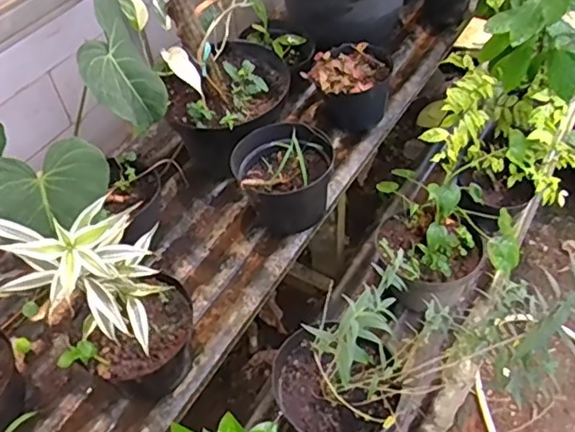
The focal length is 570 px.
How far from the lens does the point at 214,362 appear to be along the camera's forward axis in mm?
974

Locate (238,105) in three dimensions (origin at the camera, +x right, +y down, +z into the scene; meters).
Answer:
(-0.097, -0.220, 1.123)

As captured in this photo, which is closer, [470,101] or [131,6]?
[131,6]

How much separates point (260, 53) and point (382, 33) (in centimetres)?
39.8

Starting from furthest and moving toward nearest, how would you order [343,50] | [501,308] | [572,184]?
[572,184]
[343,50]
[501,308]

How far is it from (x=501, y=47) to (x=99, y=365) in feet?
3.60

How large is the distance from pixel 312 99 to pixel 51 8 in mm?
616

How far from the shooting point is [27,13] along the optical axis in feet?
3.43

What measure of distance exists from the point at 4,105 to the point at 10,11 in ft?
2.02

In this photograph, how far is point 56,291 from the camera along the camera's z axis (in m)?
0.66

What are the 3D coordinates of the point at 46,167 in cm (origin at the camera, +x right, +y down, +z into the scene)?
(-30.0, -6.1, 71.3)

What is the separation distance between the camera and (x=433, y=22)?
5.299ft

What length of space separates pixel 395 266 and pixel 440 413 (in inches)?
14.90

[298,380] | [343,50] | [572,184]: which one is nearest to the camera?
[298,380]

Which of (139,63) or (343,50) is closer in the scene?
(139,63)

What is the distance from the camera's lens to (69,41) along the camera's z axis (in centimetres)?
154.2

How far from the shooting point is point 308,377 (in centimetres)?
110.6

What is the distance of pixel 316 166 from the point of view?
42.97 inches

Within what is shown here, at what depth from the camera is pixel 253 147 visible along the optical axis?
107.1 cm

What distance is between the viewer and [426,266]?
1.24 m

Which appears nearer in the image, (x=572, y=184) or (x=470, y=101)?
(x=470, y=101)

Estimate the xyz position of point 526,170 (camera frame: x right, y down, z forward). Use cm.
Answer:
(57.5, -11.1, 137.7)

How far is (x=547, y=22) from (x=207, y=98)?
0.72m
